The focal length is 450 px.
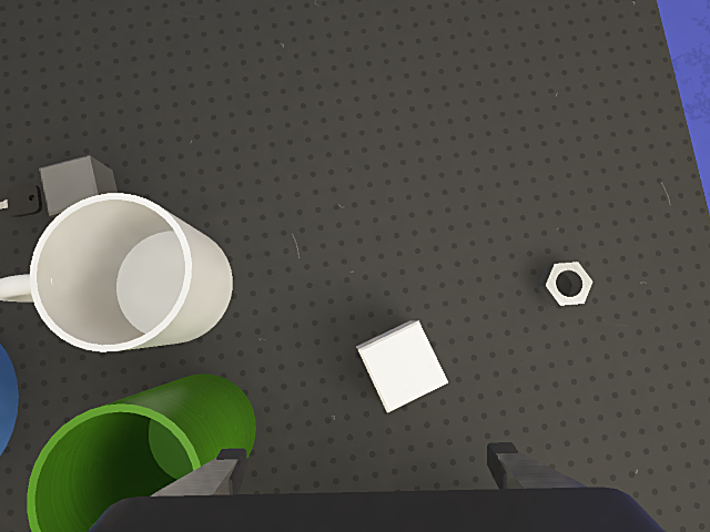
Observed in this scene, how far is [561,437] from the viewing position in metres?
0.279

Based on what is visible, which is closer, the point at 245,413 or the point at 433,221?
the point at 245,413

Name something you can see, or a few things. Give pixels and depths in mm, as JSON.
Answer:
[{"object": "block", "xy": [74, 183], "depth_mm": 261}, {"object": "nut", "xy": [575, 278], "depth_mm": 284}, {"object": "mug", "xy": [134, 449], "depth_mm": 251}, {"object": "key", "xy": [12, 203], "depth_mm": 285}, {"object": "cube", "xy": [402, 365], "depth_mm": 245}]

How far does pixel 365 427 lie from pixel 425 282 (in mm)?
97

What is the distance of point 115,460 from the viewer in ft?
0.755

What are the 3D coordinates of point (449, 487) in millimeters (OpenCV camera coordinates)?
(58, 134, 273)

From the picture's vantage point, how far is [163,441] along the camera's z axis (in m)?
0.269

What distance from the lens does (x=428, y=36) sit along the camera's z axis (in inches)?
12.20

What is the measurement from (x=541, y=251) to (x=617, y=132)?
0.098 meters

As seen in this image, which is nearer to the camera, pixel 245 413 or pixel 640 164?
pixel 245 413

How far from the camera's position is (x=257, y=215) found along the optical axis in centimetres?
29.1

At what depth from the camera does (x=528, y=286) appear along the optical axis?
0.290 metres

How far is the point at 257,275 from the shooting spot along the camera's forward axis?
0.940 ft

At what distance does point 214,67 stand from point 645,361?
33.9 centimetres

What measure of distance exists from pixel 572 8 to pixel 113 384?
0.393m

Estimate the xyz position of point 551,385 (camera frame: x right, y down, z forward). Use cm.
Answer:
(12.3, 7.5, 28.2)

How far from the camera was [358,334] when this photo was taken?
0.930 feet
